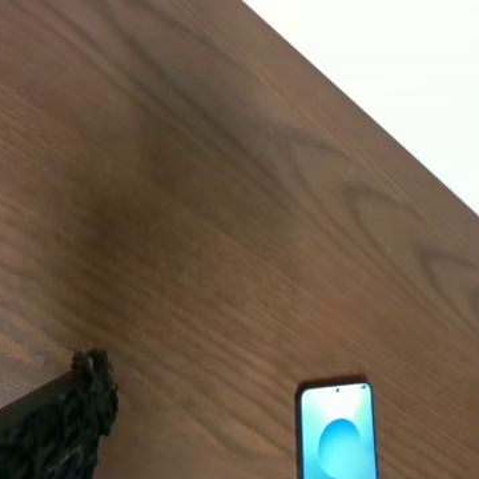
Pointing the fingers straight at the phone seen at (335, 434) calls for a shift of 2.8 cm right and 22.6 cm down.
Projected onto the approach axis, the distance from the fingertips to the phone seen at (335, 434) comes to 17.6 cm.
